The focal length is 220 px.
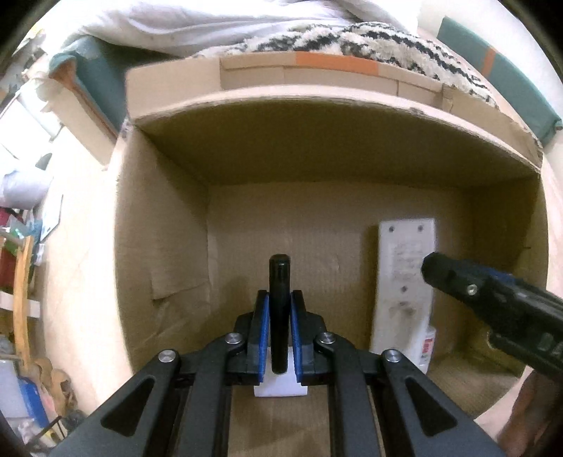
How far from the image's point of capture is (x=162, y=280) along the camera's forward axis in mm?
100

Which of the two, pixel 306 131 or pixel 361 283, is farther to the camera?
pixel 361 283

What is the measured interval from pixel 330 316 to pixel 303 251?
5.8cm

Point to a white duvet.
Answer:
[210, 21]

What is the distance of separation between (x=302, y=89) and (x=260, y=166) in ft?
0.23

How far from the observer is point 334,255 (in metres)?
0.17

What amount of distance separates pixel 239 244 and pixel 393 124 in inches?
5.35

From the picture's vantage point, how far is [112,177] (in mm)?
66

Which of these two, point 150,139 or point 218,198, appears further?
point 218,198

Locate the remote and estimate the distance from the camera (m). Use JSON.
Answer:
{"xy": [404, 281], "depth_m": 0.144}

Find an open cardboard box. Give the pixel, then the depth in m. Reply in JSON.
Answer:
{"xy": [162, 246], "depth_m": 0.102}

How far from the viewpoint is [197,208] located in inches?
5.91

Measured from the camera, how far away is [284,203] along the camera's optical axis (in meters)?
0.17

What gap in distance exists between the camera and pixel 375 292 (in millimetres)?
165

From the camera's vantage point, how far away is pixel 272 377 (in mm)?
138

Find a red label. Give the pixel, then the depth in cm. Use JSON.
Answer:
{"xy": [426, 347], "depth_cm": 13.7}

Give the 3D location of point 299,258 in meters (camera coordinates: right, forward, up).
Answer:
(0.016, 0.169, -0.015)

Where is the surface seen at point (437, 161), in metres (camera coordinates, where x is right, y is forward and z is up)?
(0.105, 0.109, 0.051)

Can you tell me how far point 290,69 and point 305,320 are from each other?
0.800ft

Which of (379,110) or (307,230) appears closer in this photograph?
(379,110)

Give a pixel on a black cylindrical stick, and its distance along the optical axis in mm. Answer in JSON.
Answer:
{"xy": [279, 302], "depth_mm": 109}

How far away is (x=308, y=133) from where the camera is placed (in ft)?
0.31
